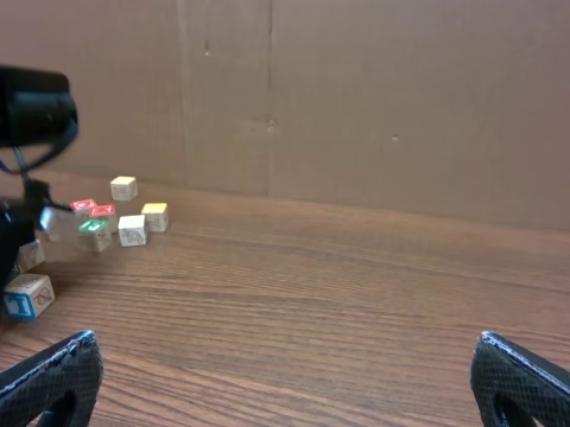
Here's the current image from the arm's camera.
Tell me the distance between the camera and point (512, 71). (in millimetres) Digits only.
499

Of point (328, 351) and point (187, 59), which has the smaller depth?
point (328, 351)

Compute the depth difference, point (378, 99) minus point (6, 362). (in millimetres) Digits only.
232

For point (279, 230) and point (31, 330), whose distance to the camera is larger?
point (279, 230)

how far is it point (6, 362) to point (187, 59)
(in millimetres) Digits only.
462

